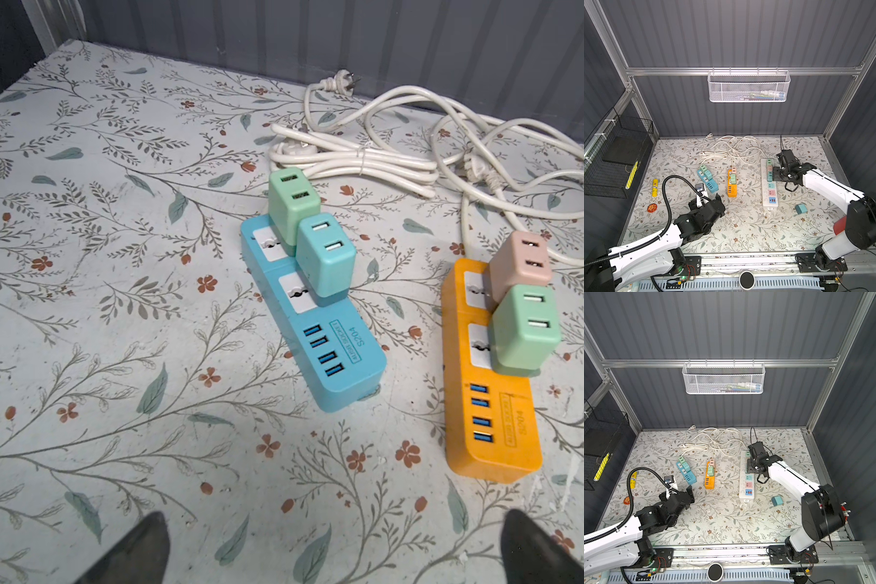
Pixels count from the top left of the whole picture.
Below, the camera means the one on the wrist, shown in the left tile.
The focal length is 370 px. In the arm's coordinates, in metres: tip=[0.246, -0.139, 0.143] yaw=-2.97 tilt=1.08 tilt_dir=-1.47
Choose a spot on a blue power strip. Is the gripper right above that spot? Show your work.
Blue power strip: at (320, 348)
Going straight down, the gripper lands at: (300, 569)
Gap right in the picture ≈ 0.007 m
Gap up in the picture ≈ 0.117 m
Picture right, in the arm's axes = (cos(yaw), sin(yaw)) = (cos(-2.97), sin(-2.97)) = (-0.985, -0.171)
Picture up, in the arm's axes = (-sin(yaw), cos(yaw)) = (0.171, -0.985)
Move = gap right × picture right + gap up × picture up = 0.007 × (-0.985, -0.171) + 0.117 × (0.171, -0.985) = (0.013, -0.116) m
Target = tip + move = (0.246, -0.139) + (0.013, -0.116) = (0.259, -0.255) m
Distance to move = √(0.013² + (-0.116)²) = 0.117 m
Lined up (within 0.02 m)? 0.117 ≥ 0.02, so no
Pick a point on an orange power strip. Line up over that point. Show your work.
Orange power strip: at (490, 428)
Going straight down, the gripper lands at: (300, 569)
Gap right in the picture ≈ 0.115 m
Gap up in the picture ≈ 0.068 m
Picture right, in the arm's axes = (cos(yaw), sin(yaw)) = (cos(-2.97), sin(-2.97)) = (-0.985, -0.171)
Picture up, in the arm's axes = (-sin(yaw), cos(yaw)) = (0.171, -0.985)
Move = gap right × picture right + gap up × picture up = 0.115 × (-0.985, -0.171) + 0.068 × (0.171, -0.985) = (-0.102, -0.087) m
Target = tip + move = (0.246, -0.139) + (-0.102, -0.087) = (0.144, -0.226) m
Distance to move = √((-0.102)² + (-0.087)²) = 0.134 m
Lined up before moving (within 0.02 m)? 0.134 ≥ 0.02, so no
